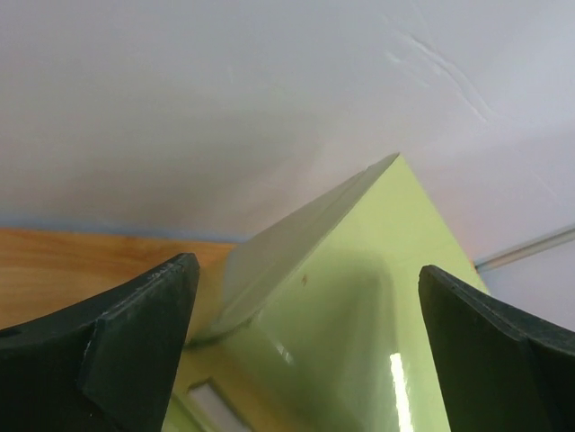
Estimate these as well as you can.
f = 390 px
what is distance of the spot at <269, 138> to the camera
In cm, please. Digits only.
23.4

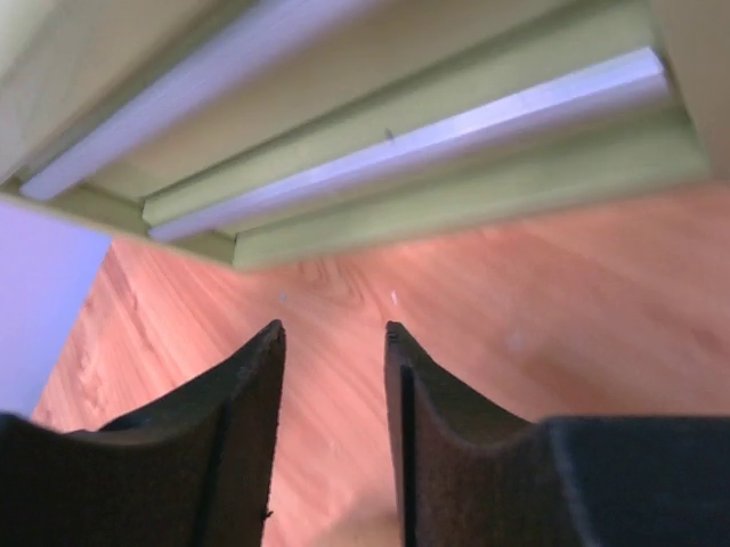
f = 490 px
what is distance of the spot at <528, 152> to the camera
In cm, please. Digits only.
18.8

